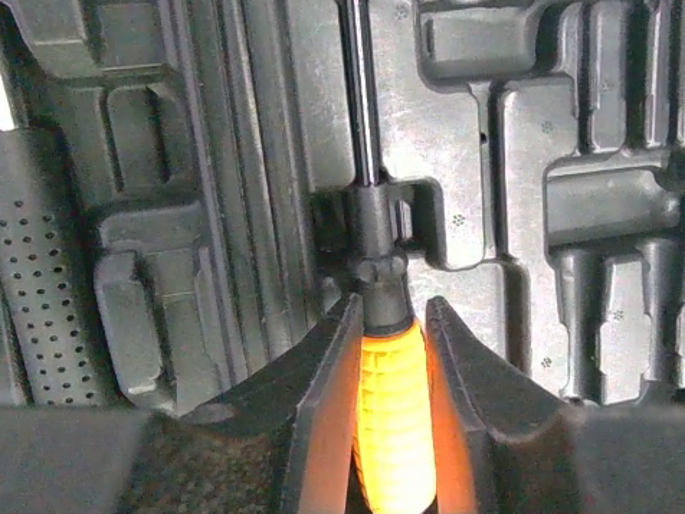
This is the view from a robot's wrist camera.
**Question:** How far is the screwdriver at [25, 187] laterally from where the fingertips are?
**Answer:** left by 8.8 centimetres

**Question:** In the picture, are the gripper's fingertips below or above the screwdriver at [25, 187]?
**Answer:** below

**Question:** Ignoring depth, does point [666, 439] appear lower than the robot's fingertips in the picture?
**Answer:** yes

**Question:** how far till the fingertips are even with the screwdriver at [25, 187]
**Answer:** 1.4 centimetres

